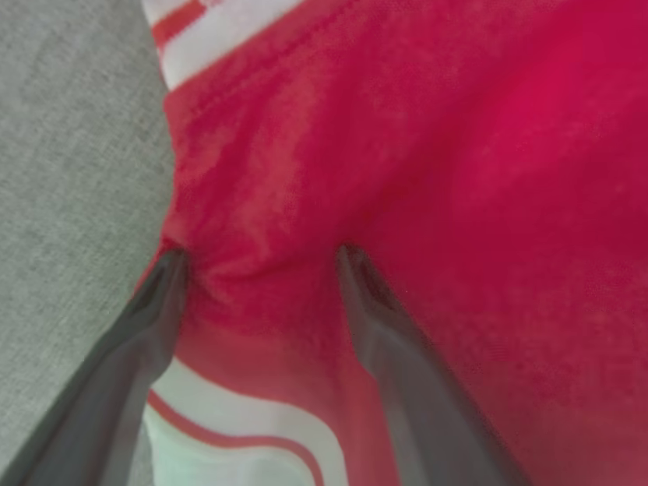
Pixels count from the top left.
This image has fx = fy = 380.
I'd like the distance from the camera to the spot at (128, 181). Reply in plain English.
3.2 in or so.
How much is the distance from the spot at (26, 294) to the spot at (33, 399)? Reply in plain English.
I get 1.4 in.
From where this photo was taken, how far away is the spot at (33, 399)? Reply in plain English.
Roughly 4.0 in from the viewpoint.
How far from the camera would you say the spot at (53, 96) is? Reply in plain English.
2.8 in, roughly.
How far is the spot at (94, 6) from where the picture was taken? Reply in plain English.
2.7 in, roughly.
